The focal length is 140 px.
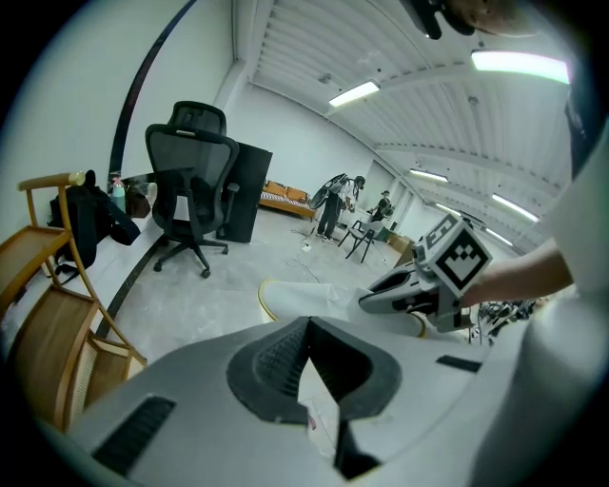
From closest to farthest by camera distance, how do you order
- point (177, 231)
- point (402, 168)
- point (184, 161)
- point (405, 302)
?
point (405, 302), point (184, 161), point (177, 231), point (402, 168)

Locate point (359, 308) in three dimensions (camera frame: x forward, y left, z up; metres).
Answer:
(0.213, -0.086, -0.101)

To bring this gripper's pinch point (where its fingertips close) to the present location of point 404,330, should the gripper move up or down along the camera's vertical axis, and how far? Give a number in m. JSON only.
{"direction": "down", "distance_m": 0.074}

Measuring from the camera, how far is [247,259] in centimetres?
144.1

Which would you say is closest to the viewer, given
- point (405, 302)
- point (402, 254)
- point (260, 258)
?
point (405, 302)

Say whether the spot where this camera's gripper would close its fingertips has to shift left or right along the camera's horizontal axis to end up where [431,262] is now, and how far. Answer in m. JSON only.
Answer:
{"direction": "right", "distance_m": 0.126}

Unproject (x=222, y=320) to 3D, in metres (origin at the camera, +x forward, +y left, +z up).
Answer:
(0.772, 0.524, -0.467)

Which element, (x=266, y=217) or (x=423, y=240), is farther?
(x=266, y=217)

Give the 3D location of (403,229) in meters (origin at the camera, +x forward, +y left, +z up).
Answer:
(5.415, -4.183, 0.693)

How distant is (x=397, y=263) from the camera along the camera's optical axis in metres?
2.47

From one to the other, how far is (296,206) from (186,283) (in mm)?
2876

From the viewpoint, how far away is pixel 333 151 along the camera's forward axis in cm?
351.0

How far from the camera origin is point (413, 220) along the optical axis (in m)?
5.28

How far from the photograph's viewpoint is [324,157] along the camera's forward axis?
11.574 feet

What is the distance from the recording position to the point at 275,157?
3170mm

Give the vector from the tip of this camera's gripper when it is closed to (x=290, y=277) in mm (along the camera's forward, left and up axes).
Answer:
(1330, 160, -267)

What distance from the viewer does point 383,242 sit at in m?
5.24

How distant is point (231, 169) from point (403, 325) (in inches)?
63.33

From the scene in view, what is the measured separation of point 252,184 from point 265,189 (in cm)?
213.4

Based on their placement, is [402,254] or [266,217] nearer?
[402,254]

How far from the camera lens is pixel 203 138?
1.685 feet

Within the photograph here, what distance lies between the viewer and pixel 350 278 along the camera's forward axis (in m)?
1.88

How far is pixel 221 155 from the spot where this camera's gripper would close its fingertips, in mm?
871

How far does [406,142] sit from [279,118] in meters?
3.15

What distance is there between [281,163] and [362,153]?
8.196 feet

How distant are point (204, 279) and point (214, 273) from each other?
10.9 centimetres
